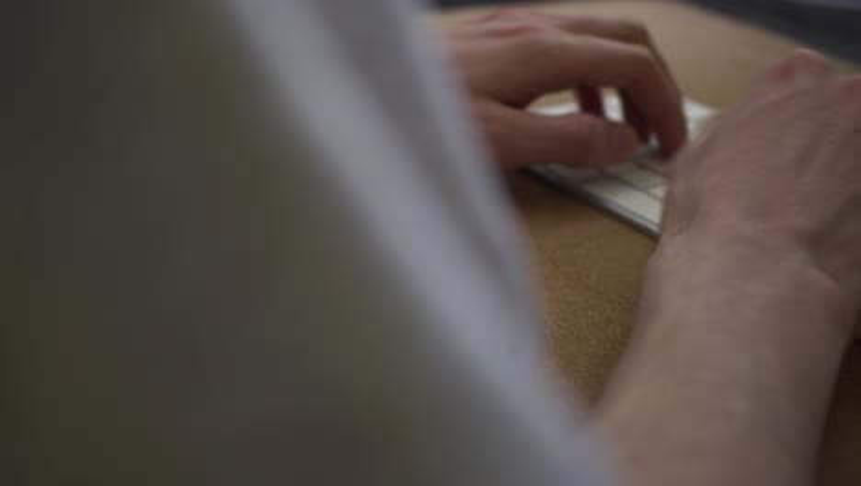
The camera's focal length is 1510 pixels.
Depth reading at the white keyboard?
A) 2683 mm
B) 1080 mm
C) 1703 mm
D) 4229 mm
B
